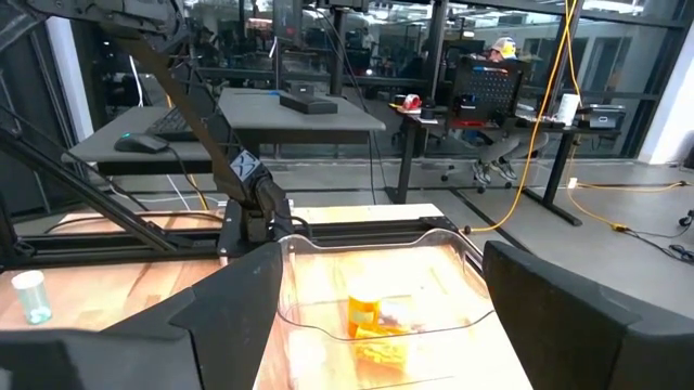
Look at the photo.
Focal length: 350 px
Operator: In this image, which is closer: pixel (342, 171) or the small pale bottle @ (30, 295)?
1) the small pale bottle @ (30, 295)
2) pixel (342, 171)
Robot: 1
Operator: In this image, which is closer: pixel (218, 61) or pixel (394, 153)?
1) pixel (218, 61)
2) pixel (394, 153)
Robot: 1
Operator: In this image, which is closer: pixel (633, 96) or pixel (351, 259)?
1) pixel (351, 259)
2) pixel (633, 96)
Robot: 1
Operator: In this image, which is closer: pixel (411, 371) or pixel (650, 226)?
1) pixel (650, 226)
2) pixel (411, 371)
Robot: 2
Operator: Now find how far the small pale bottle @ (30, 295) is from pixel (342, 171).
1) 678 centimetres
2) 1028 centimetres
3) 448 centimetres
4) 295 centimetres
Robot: 4
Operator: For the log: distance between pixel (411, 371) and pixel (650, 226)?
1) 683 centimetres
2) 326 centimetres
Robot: 2
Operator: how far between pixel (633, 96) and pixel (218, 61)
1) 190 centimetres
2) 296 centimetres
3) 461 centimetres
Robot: 3
